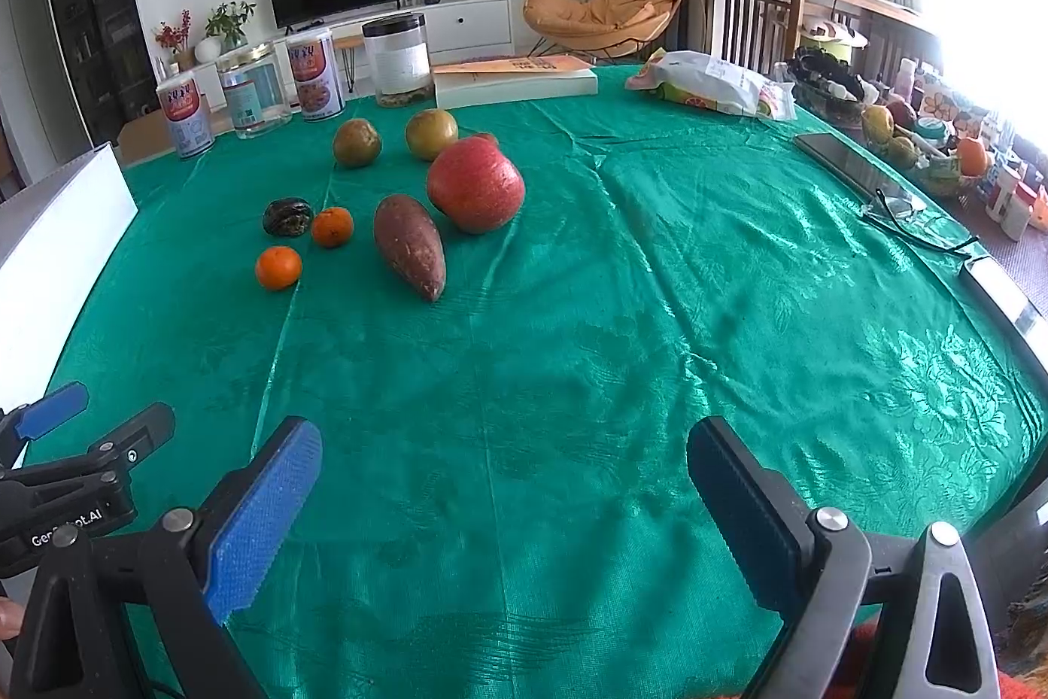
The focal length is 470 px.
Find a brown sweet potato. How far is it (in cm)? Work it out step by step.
Location: (410, 245)
Edges: (386, 262), (439, 233)
Size in pixels = sqrt((439 - 386)**2 + (262 - 233)**2) = 60 px
Real size ~ 3.8 cm
Distance from the camera = focal length * real size / size in pixels = 470 * 3.8 / 60 = 29.8 cm
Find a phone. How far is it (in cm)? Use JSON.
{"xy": [845, 157], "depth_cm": 38.9}
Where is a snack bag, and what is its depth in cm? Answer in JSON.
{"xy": [713, 83], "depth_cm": 47.4}
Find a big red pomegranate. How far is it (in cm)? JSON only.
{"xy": [476, 183], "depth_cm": 29.4}
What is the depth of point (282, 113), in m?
0.581
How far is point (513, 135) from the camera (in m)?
0.460
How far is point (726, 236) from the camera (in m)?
0.306
